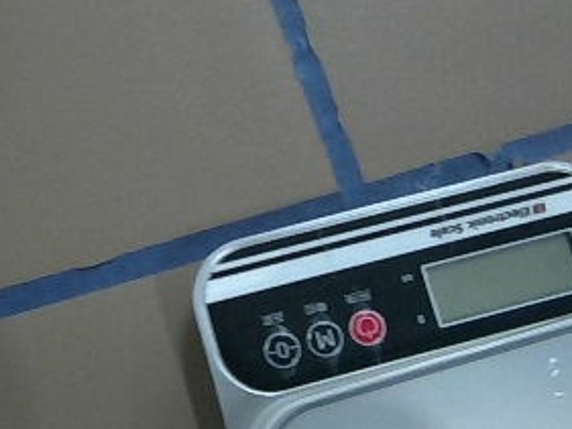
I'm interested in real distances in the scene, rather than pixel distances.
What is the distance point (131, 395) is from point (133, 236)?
0.055 m

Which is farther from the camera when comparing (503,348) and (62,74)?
(62,74)

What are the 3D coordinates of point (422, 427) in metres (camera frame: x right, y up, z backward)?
(0.042, -0.067, -0.299)

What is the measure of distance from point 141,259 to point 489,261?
11.9 cm

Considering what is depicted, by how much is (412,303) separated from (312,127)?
0.076m

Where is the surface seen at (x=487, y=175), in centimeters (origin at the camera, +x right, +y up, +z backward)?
(6.9, 1.3, -33.2)

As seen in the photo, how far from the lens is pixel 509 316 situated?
322mm

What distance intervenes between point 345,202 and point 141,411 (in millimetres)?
103

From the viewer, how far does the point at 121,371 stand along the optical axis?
1.048 feet

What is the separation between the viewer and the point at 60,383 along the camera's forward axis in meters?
0.316

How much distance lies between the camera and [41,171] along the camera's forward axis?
329 millimetres

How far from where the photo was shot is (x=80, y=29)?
341 millimetres

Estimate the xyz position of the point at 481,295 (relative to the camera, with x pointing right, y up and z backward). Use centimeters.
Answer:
(6.5, -2.7, -32.2)

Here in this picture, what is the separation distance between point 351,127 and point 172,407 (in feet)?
0.393

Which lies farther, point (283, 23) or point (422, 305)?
point (283, 23)

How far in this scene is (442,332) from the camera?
0.317 metres

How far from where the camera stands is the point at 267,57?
35.0cm

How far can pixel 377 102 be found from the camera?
0.352m

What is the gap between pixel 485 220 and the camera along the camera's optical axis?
0.328 meters

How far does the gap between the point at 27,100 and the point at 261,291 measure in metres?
0.109
